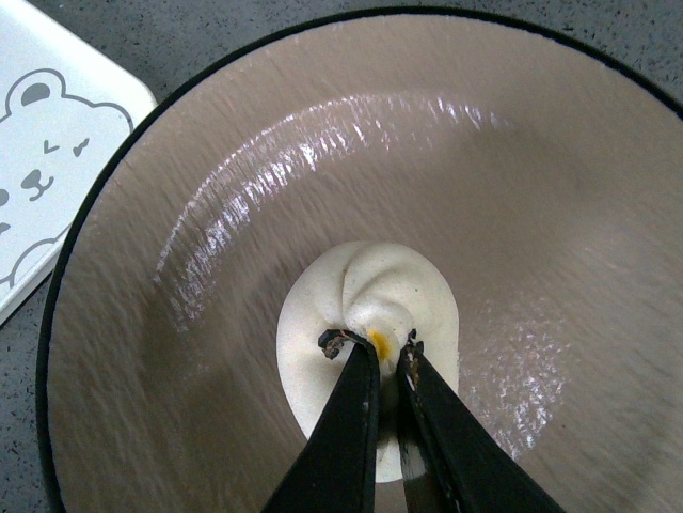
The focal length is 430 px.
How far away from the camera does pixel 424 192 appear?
16.2 centimetres

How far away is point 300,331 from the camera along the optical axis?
0.338 ft

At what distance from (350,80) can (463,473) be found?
5.63 inches

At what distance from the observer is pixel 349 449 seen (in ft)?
0.213

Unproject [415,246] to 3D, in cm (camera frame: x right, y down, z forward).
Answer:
(2.7, -0.6, 15.7)

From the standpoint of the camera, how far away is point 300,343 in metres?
0.102

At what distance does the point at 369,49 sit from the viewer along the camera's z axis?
158 mm

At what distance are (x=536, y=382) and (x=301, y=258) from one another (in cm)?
9.1

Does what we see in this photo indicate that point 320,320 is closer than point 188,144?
Yes

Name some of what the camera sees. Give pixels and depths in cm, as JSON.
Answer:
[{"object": "plate", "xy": [215, 214], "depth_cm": 16.1}]

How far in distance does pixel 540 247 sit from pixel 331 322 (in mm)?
90

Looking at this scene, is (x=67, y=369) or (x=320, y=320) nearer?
(x=320, y=320)

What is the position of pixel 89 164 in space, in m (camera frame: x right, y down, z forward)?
(-0.130, -0.051, 0.218)

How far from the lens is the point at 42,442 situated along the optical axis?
12.3 cm

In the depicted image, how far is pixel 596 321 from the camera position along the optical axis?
138 mm

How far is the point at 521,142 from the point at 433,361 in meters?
0.100

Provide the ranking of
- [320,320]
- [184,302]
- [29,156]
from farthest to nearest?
[29,156]
[184,302]
[320,320]

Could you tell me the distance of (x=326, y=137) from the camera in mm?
167
